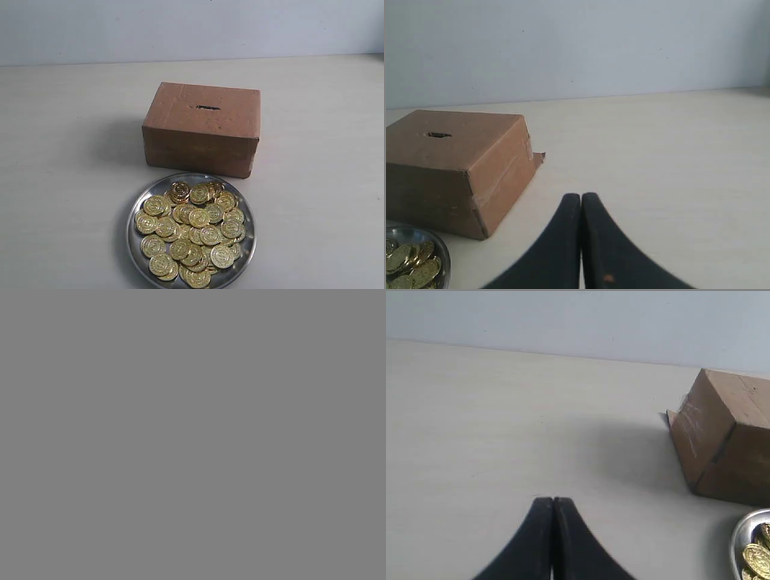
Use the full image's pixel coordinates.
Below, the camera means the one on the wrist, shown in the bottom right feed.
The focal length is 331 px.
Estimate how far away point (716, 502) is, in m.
0.396
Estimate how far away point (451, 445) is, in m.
0.414
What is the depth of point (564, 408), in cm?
51.9
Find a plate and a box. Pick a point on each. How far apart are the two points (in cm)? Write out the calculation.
Plate: pixel (738, 539), depth: about 33.9 cm
Box: pixel (722, 444), depth: about 35.7 cm
Difference in the image plane: about 9.6 cm
Depth difference = 35.7 - 33.9 = 1.8 cm
Straight-line distance = sqrt(difference in the image plane^2 + depth difference^2) = sqrt(9.6^2 + 1.8^2) = 9.8 cm
